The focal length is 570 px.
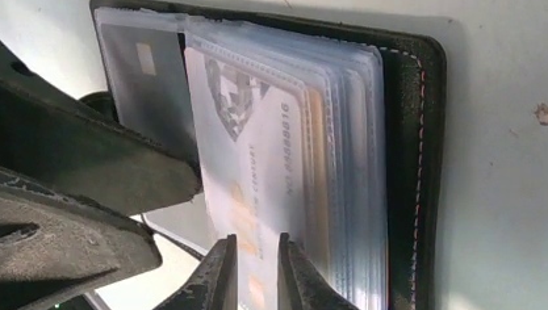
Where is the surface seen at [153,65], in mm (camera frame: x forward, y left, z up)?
(196, 42, 31)

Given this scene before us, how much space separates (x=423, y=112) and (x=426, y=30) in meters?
0.02

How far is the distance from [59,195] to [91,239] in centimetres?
1.6

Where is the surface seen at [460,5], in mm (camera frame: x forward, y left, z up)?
(107, -34, 27)

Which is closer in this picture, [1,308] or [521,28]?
[521,28]

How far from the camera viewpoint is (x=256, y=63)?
13.8 centimetres

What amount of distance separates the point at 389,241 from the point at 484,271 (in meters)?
0.02

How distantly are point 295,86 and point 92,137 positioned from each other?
3.92 inches

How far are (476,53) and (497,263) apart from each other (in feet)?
0.15

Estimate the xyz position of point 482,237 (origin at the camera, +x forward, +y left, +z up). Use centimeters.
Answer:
(12.0, -4.4, -1.8)

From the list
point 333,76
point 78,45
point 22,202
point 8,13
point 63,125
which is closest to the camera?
point 333,76

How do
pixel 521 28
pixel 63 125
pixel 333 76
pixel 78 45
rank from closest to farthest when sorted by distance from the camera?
1. pixel 521 28
2. pixel 333 76
3. pixel 63 125
4. pixel 78 45

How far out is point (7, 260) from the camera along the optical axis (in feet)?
0.54

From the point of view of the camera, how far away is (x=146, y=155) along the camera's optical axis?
19.8cm

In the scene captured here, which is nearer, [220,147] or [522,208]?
[522,208]

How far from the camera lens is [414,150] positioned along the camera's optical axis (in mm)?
121

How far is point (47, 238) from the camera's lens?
0.521 ft

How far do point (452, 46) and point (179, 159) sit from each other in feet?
0.37

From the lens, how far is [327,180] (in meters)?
0.13

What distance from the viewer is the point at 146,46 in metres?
0.20

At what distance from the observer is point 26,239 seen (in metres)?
0.16

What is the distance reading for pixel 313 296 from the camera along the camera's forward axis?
0.331ft

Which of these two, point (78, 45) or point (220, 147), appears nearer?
point (220, 147)
